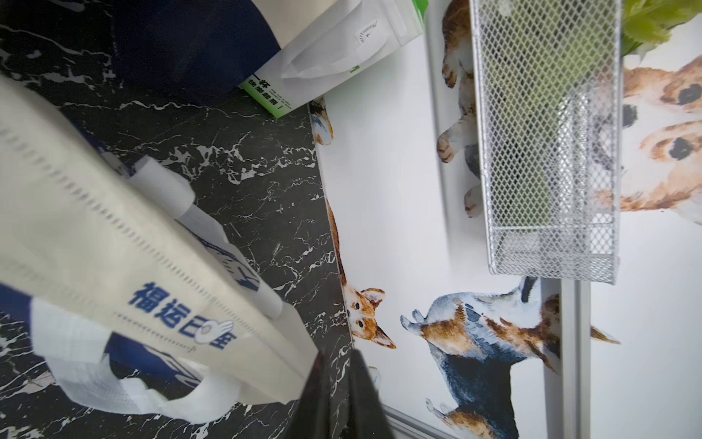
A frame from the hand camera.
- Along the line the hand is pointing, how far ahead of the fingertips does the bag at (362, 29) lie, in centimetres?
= 27.4
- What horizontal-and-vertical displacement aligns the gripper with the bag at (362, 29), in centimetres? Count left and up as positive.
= [-2.1, 14.6]
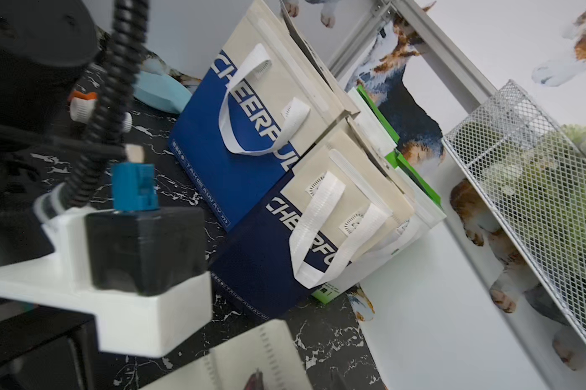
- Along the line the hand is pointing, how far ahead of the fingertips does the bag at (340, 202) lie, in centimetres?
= 22.1
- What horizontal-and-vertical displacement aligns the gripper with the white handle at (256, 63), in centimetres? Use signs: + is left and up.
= [5.8, 10.3]
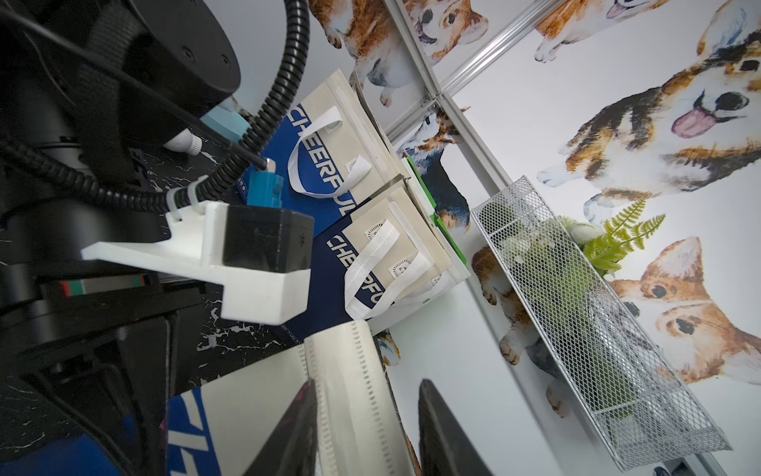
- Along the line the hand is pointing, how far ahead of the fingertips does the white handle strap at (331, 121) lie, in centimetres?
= 38.6
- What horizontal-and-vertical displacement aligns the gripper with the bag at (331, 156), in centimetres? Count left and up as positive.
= [6.6, 1.1]
